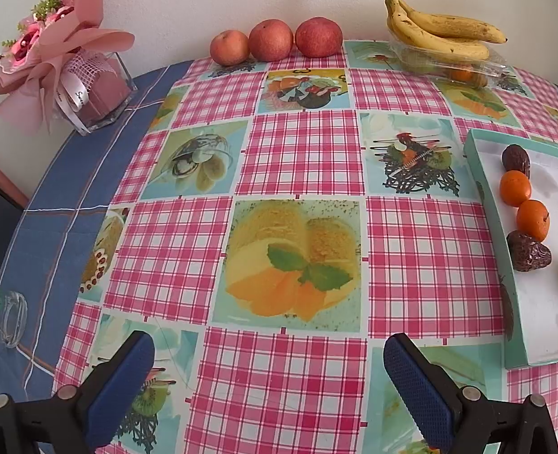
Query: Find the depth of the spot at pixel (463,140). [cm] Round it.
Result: 26 centimeters
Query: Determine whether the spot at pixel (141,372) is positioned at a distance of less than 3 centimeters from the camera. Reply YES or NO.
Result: NO
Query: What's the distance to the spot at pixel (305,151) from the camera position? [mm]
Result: 283 millimeters
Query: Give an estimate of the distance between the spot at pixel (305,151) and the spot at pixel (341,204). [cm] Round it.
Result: 8 centimeters
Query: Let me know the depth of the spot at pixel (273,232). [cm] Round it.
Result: 24 centimeters
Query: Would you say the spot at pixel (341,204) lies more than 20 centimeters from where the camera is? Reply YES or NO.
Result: YES
